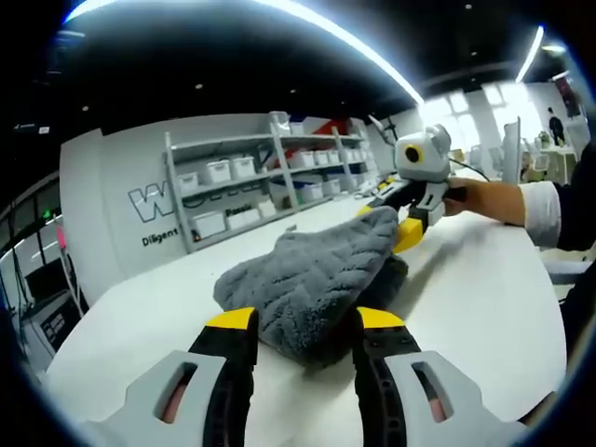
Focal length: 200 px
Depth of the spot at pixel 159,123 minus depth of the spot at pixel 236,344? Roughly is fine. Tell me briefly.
Just about 218 centimetres.
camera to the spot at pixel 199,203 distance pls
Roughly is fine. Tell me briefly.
Close to 248 centimetres.
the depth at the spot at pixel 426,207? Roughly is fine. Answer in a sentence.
The depth is 21 centimetres.
